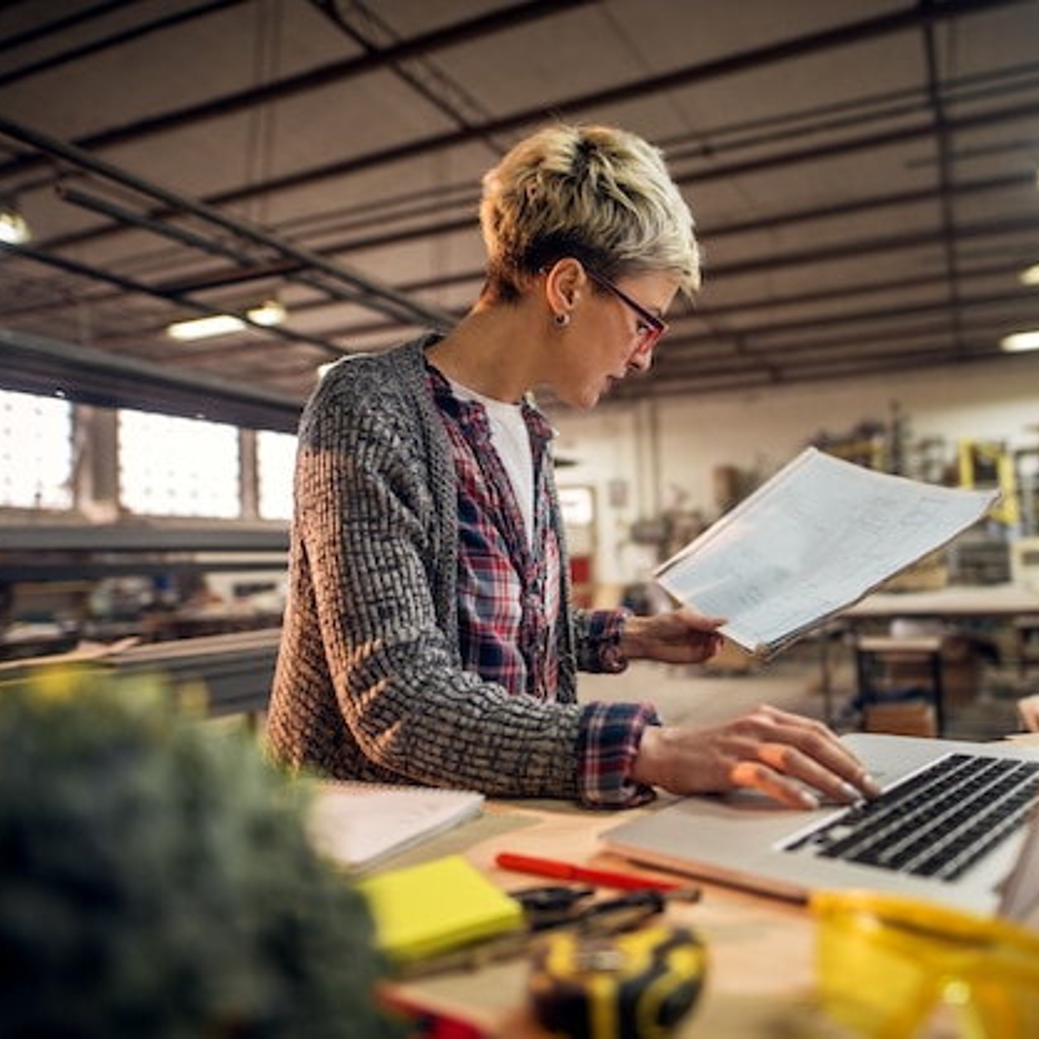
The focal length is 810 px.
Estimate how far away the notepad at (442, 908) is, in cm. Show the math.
Opposite edges: (378, 946), (519, 904)
Physical span across the view ≈ 8.5 cm
Apparent span = √((519 − 378)² + (946 − 904)²) = 147 px
Depth = focal length × physical span ÷ apparent span = 810 × 8.5 ÷ 147 = 46.8 cm
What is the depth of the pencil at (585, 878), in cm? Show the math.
Opposite edges: (494, 859), (700, 894)
Physical span across the view ≈ 14.8 cm
Apparent span = √((700 − 494)² + (894 − 859)²) = 209 px
Depth = focal length × physical span ÷ apparent span = 810 × 14.8 ÷ 209 = 57.4 cm
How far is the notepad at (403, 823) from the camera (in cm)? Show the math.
Opposite edges: (310, 803), (478, 812)
Physical span across the view ≈ 13.8 cm
Apparent span = √((478 − 310)² + (812 − 803)²) = 168 px
Depth = focal length × physical span ÷ apparent span = 810 × 13.8 ÷ 168 = 66.5 cm
